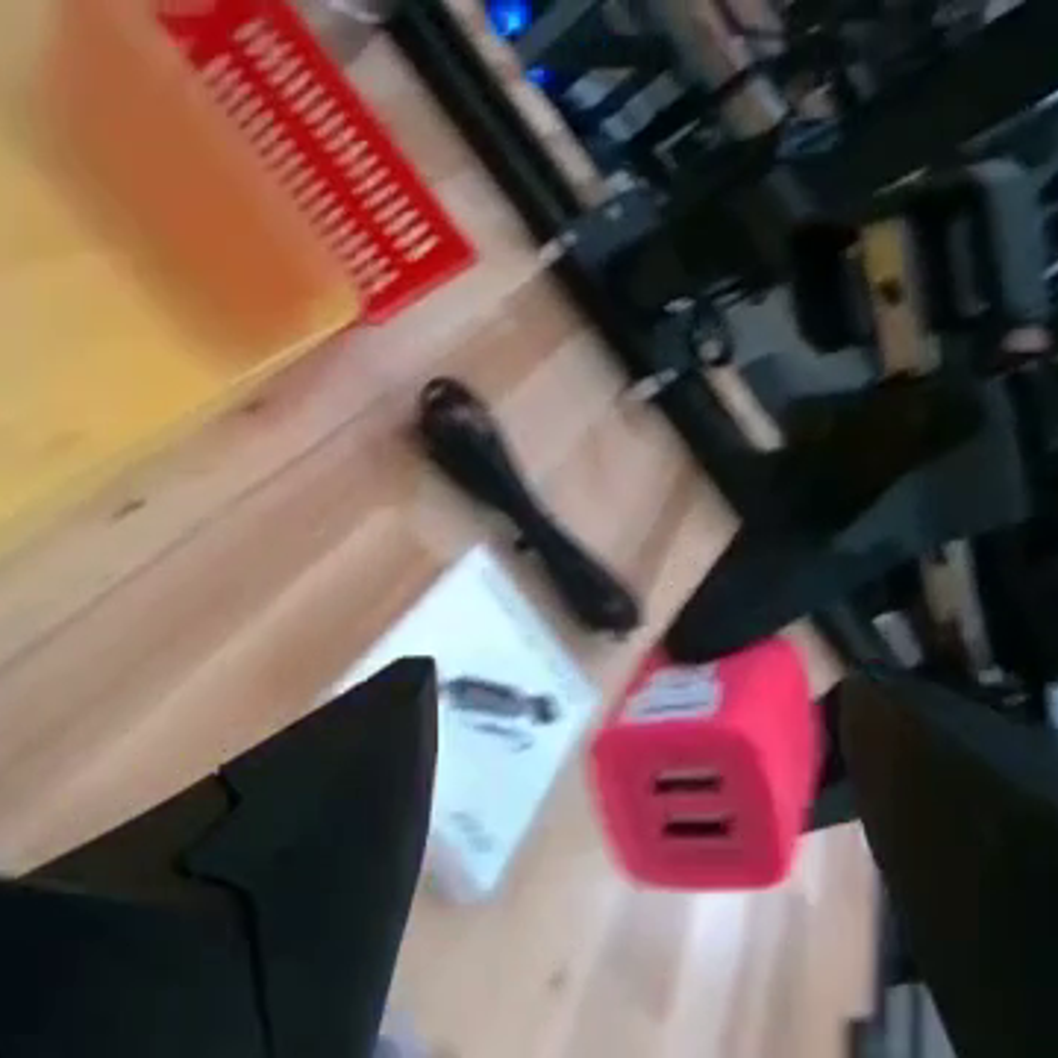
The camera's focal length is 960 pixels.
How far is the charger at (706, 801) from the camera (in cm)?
16.3
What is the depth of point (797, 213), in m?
0.54
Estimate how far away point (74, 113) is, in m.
0.31
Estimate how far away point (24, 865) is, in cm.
22.2
